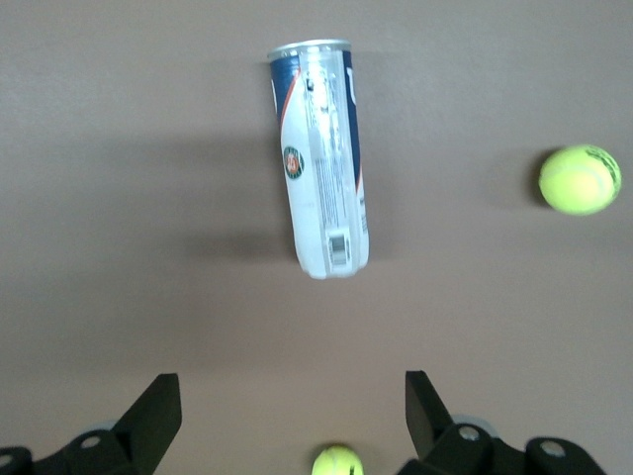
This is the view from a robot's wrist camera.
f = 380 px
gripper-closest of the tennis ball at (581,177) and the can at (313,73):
The can.
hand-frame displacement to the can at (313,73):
0.8 cm right; 17.5 cm up; 16.5 cm forward.
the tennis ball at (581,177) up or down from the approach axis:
Up.
